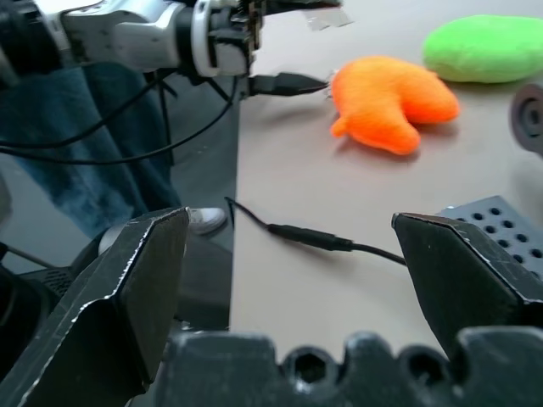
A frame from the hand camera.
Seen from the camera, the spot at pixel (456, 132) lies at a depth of 11.2 inches.
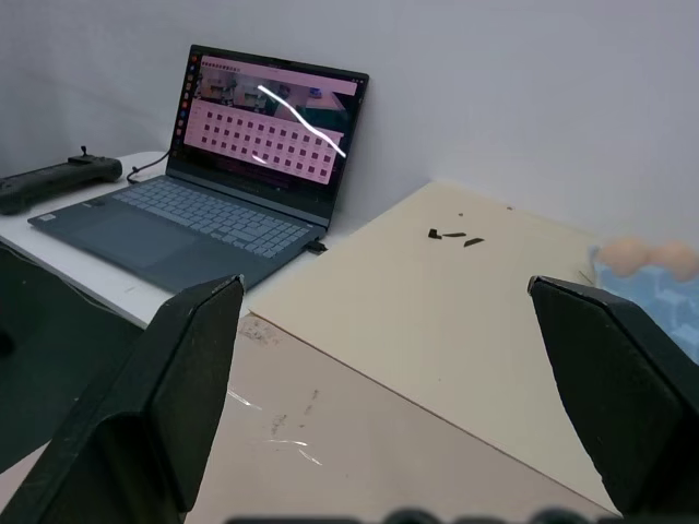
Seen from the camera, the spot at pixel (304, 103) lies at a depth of 25.5 inches.
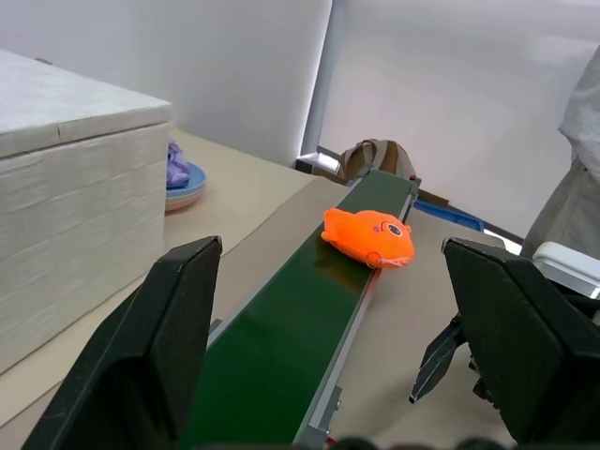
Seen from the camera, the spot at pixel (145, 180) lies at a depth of 13.9 inches.
